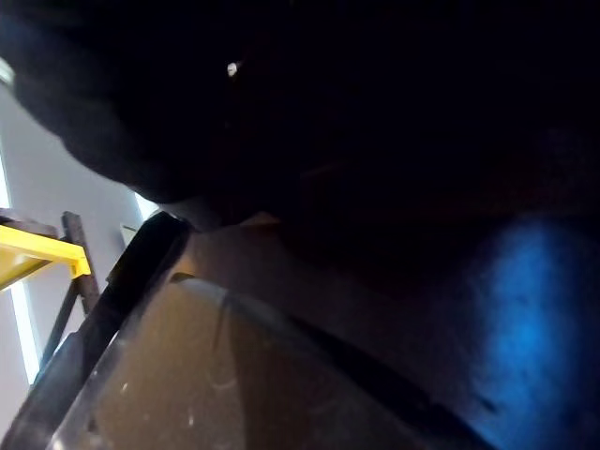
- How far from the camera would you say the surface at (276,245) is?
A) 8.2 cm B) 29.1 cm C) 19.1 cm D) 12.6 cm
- A) 8.2 cm
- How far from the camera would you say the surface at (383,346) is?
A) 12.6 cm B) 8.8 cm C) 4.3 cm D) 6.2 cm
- D) 6.2 cm
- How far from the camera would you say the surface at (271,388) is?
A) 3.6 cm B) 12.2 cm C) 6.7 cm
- C) 6.7 cm
